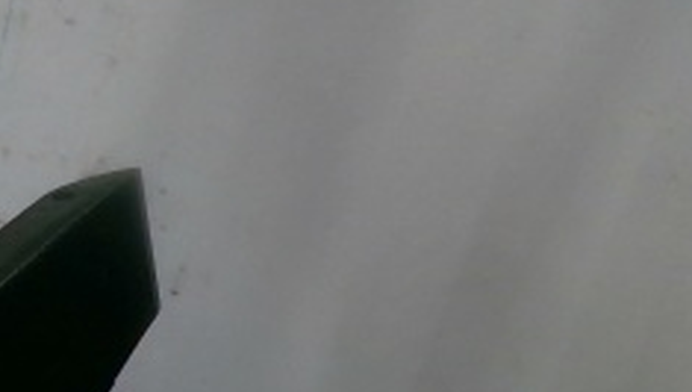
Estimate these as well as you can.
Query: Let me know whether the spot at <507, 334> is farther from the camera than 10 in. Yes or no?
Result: No.
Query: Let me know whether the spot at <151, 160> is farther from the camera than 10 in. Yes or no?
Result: No.
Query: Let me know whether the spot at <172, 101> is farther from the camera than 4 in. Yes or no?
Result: Yes.
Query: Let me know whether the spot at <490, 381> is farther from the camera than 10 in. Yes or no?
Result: No.
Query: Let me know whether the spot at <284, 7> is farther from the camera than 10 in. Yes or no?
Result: No.
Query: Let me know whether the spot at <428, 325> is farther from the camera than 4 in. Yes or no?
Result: Yes.
